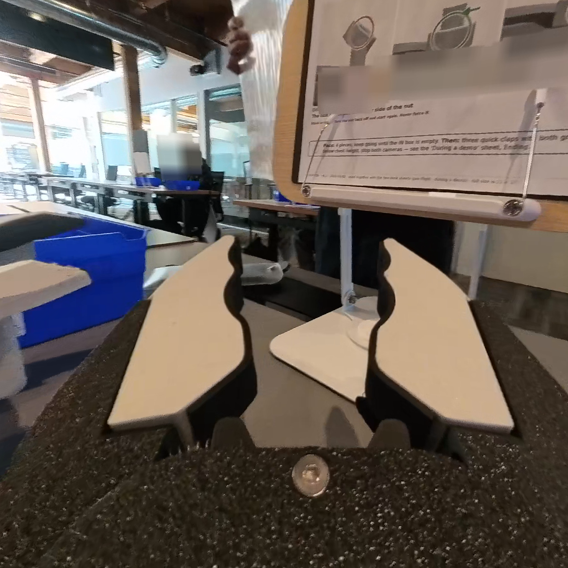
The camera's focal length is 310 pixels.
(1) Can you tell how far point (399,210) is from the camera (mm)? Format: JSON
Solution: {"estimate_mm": 272}
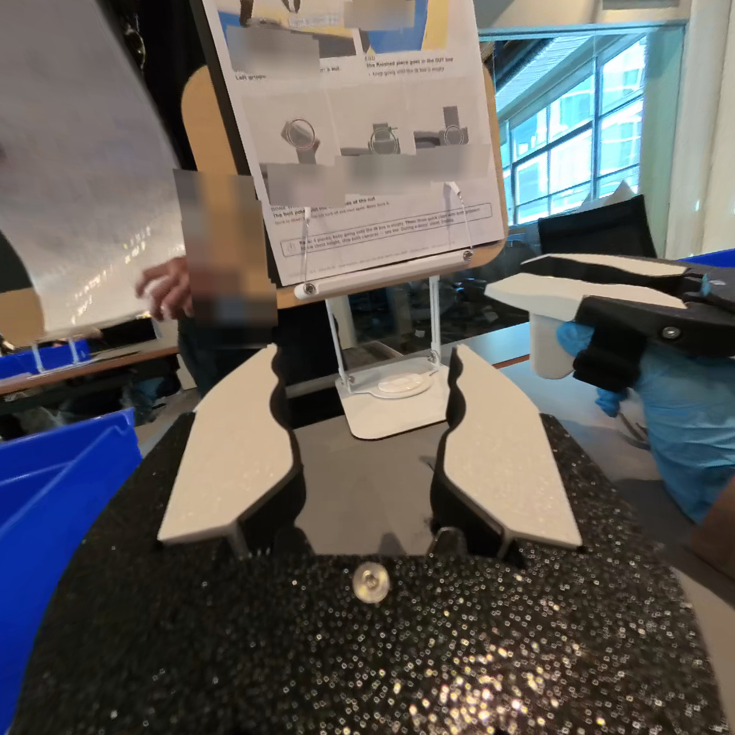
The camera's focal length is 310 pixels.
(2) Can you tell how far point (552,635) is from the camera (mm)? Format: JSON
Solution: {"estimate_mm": 44}
